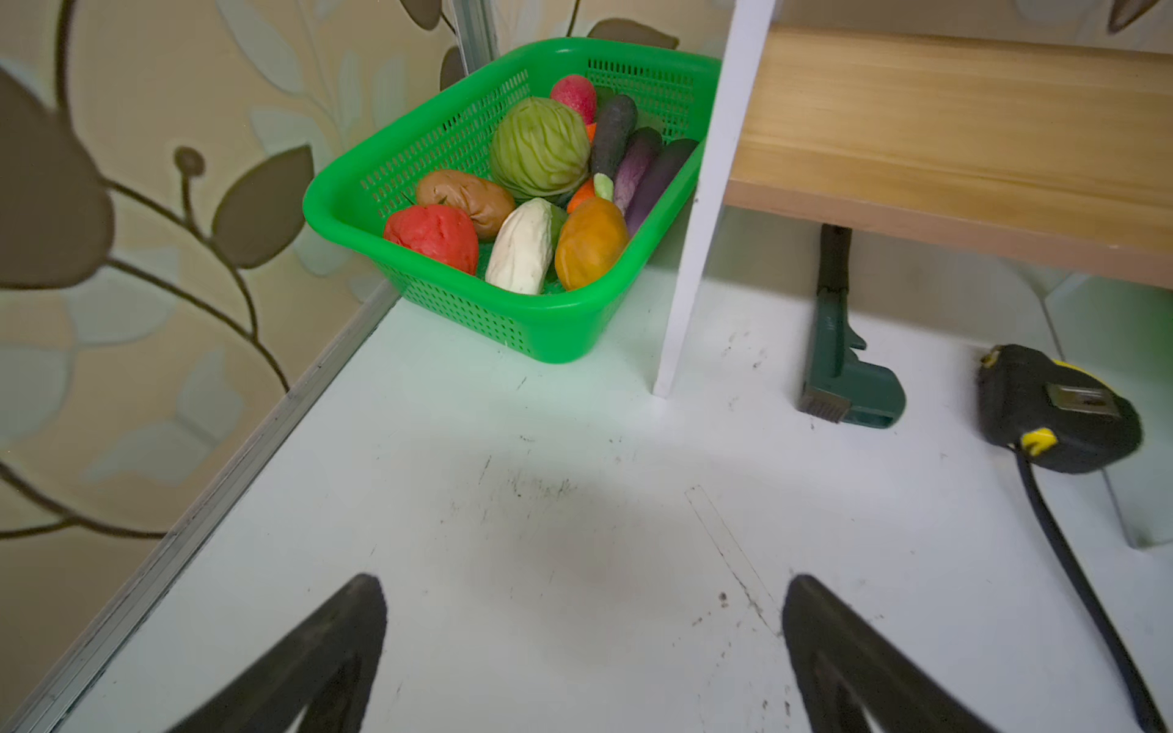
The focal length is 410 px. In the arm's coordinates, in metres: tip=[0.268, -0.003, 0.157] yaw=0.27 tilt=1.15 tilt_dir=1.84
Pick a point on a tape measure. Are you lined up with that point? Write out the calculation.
Tape measure: pixel (1048, 410)
Spot straight below the gripper: (582, 670)
Offset right in the picture ≈ 0.287 m
Offset up in the picture ≈ 0.116 m
Picture right, in the arm's axes = (cos(yaw), sin(yaw)) = (cos(0.27), sin(0.27)) = (0.964, 0.267)
Picture up, in the arm's axes = (-sin(yaw), cos(yaw)) = (-0.267, 0.964)
Move = offset right · picture right + offset up · picture up = 0.287 · (0.964, 0.267) + 0.116 · (-0.267, 0.964) = (0.246, 0.188) m
Target = tip + move = (0.268, -0.003) + (0.246, 0.188) = (0.514, 0.185) m
Length of the move = √(0.246² + 0.188²) = 0.310 m
Lined up (within 0.02 m)? 0.310 ≥ 0.02, so no
